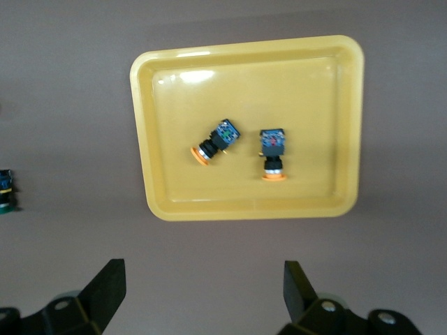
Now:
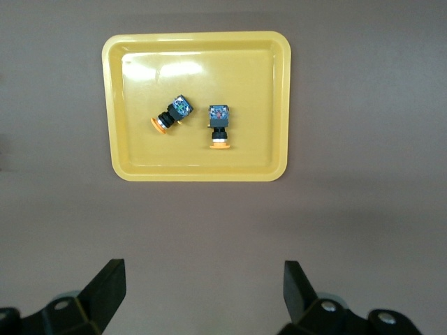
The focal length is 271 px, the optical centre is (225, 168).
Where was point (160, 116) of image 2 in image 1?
[201, 145]
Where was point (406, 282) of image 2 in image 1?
out of view
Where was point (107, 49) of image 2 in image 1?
[136, 69]
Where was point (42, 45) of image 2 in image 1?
[60, 68]
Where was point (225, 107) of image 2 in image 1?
[280, 131]
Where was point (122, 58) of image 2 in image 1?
[154, 78]
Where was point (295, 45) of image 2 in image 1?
[367, 49]
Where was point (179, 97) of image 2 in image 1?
[224, 122]
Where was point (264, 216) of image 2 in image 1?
[328, 256]
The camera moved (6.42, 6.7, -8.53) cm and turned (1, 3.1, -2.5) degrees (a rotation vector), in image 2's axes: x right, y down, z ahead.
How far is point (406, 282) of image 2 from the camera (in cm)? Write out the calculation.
Same point in image 1: out of view, so can't triangulate
Depth: about 56.5 cm
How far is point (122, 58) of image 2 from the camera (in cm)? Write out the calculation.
Same point in image 1: (154, 78)
Lens distortion: small
With the camera's turn undone = (154, 78) rotated by (-1, -3.1, 2.5) degrees = (143, 79)
Shift in x = 143 - 122 = 21 px
Pixels from centre = 143 - 225 = -82 px
Depth = (focal length * move right - pixels from centre * move ahead) / shift = (271 * 6.42 - (-82) * (-8.53)) / 21 = (1739.82 - 699.46) / 21 = 1040.36 / 21 = 49.5 cm
